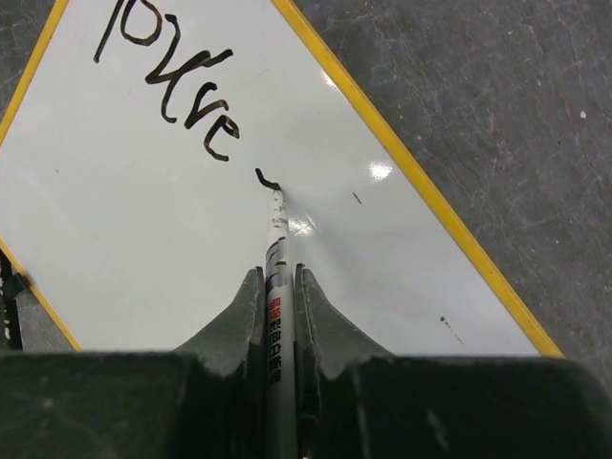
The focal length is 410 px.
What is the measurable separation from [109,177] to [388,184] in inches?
6.21

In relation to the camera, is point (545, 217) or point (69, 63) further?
point (545, 217)

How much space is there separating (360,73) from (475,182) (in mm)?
152

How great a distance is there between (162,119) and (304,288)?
0.134 meters

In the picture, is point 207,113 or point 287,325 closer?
point 287,325

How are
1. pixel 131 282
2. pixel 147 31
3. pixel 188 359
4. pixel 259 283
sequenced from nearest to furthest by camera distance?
pixel 188 359 < pixel 259 283 < pixel 147 31 < pixel 131 282

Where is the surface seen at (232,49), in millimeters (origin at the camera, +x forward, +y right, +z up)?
(179, -32, 79)

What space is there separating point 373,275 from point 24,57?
14.31 inches

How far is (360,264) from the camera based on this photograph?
0.614 feet

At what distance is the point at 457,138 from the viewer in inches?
15.93

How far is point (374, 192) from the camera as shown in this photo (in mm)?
175

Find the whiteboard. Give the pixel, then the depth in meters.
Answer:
(133, 239), 0.238 meters

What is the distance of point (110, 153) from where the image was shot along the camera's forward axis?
22.4 cm

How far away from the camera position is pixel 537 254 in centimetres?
40.1

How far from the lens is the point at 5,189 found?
27.2 centimetres

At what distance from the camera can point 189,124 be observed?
199 millimetres

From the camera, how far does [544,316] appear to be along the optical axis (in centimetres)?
39.2

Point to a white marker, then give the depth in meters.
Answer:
(278, 286), 0.120 meters

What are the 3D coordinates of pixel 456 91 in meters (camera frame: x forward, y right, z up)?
(0.412, 0.148, 0.136)
